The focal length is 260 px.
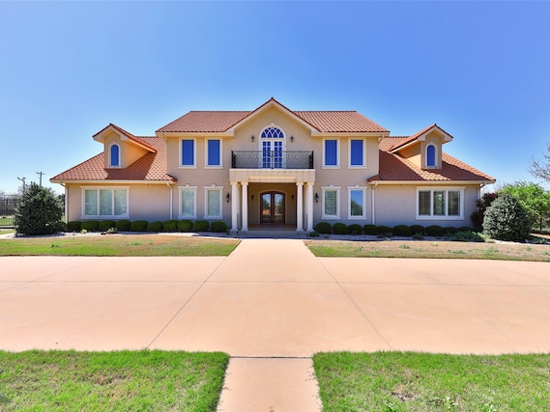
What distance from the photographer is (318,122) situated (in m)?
18.9

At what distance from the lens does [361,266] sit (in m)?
7.94

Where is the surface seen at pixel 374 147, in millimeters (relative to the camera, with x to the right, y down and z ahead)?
(6649, -3954, 17284)

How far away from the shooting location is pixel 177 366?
116 inches

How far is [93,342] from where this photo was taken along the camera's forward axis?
3.54m

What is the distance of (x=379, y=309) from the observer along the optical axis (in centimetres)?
477

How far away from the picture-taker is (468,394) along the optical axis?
8.38ft

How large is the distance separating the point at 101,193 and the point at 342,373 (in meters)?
19.2

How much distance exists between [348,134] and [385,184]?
13.6 feet

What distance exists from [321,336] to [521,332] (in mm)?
3065

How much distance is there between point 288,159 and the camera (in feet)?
56.2

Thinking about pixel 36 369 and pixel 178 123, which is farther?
pixel 178 123

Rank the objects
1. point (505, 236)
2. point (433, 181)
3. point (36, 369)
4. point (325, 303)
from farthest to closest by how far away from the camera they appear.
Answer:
1. point (433, 181)
2. point (505, 236)
3. point (325, 303)
4. point (36, 369)

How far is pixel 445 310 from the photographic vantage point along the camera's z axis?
477 cm

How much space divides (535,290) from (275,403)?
6.81m

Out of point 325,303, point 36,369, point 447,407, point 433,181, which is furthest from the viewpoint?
point 433,181

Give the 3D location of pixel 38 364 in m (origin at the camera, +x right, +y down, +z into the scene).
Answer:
(-2.74, 1.83, 2.98)

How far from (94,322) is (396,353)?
14.8 feet

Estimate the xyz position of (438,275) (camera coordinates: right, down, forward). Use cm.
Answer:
(448, 190, 711)

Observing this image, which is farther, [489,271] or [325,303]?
[489,271]

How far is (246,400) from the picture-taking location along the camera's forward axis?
8.22ft

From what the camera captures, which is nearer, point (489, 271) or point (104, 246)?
point (489, 271)

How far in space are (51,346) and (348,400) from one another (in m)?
3.77
